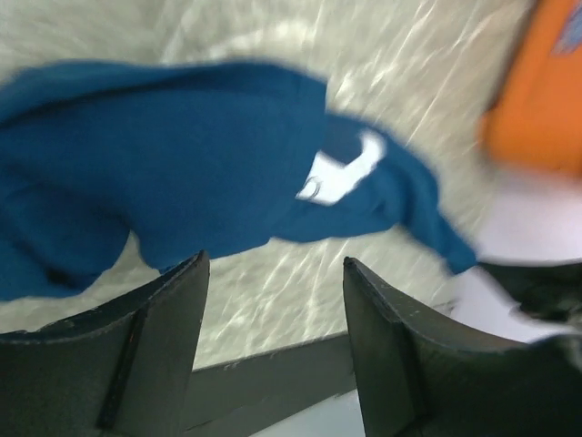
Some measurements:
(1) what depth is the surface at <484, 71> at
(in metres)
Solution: Close to 0.502 metres.
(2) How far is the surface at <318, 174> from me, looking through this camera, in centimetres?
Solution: Maybe 28.7 centimetres.
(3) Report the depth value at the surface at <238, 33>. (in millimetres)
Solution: Around 239 millimetres.
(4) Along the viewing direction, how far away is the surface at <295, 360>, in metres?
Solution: Estimated at 0.438 metres.
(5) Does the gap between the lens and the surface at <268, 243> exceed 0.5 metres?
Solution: no
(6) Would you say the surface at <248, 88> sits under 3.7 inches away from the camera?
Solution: no
